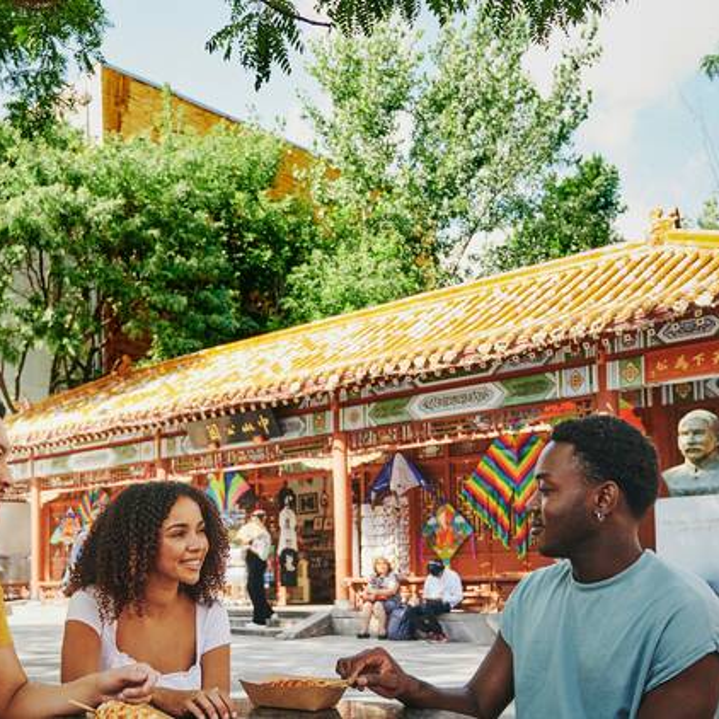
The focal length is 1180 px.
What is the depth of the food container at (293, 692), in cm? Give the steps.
Edges: (240, 684), (347, 689)
Real span ≈ 25.6 cm
Span in pixels = sqrt((347 - 240)^2 + (689 - 684)^2) = 107 px
Depth = focal length * real span / span in pixels = 1180 * 25.6 / 107 = 282.3 cm
